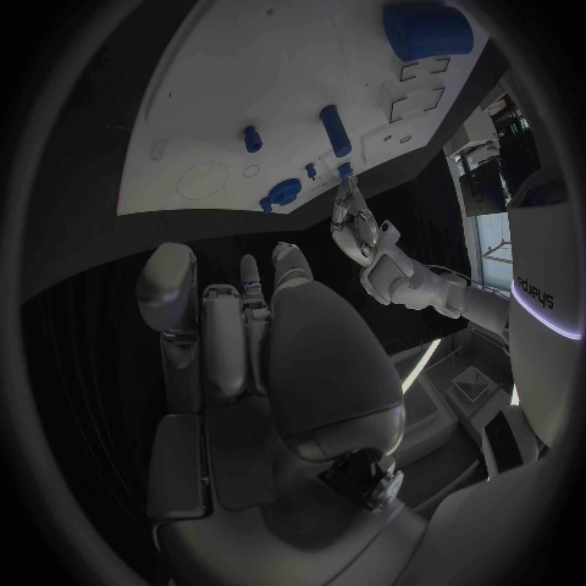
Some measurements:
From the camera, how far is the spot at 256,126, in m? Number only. 0.106
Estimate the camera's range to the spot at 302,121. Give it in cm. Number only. 11.7
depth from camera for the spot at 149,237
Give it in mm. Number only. 198
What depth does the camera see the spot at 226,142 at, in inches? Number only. 4.2
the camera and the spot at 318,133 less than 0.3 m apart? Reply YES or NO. YES
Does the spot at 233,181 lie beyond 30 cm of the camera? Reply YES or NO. NO
